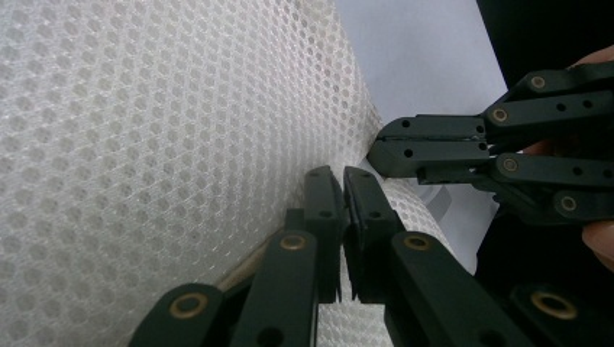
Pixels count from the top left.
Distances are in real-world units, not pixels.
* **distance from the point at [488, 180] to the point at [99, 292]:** 13 centimeters.
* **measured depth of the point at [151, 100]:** 8 centimeters.
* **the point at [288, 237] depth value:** 7 centimeters.
